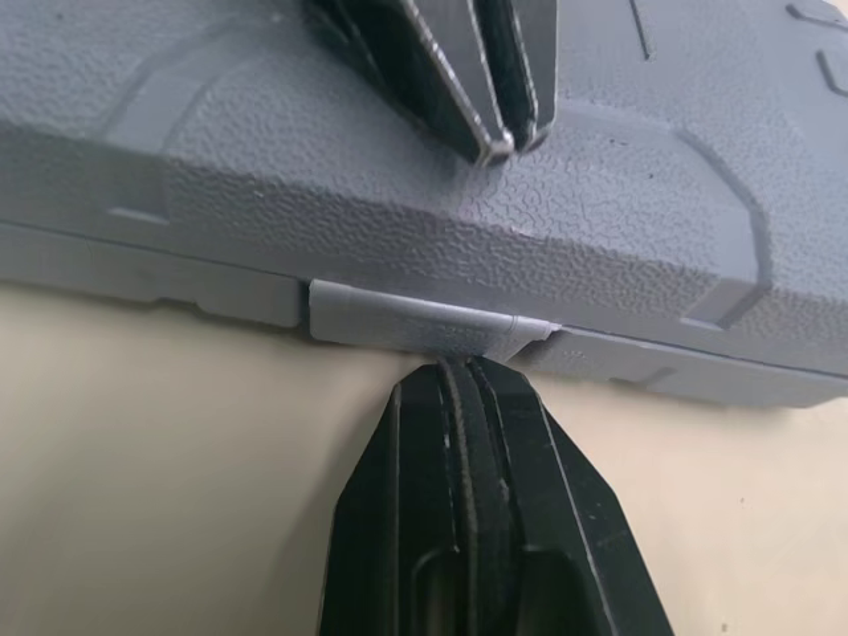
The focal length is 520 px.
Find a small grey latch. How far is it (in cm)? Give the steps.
Location: (424, 323)
Edge pixels: (309, 308), (523, 347)
Size in the image = sqrt((523 - 309)^2 + (347 - 308)^2) = 218 px
Real size: about 3.6 cm
Depth = focal length * real size / size in the image = 520 * 3.6 / 218 = 8.6 cm
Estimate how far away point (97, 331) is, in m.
0.091
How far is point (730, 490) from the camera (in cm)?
10.5
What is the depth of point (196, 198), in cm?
6.6
